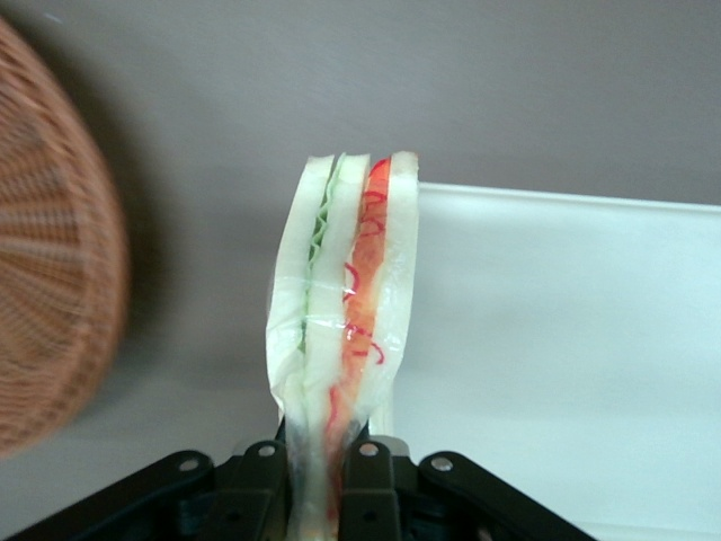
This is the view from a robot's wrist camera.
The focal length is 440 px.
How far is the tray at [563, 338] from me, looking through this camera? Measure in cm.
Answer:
That's 29.2 cm.
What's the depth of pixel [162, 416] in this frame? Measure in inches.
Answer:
I'd estimate 12.6 in.
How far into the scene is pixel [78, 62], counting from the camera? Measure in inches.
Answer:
It's about 10.1 in away.
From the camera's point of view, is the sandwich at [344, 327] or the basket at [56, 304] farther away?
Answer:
The basket, I'd say.
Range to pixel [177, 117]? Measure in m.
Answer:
Depth: 0.263 m.
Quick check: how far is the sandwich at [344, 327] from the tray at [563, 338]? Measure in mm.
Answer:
209 mm
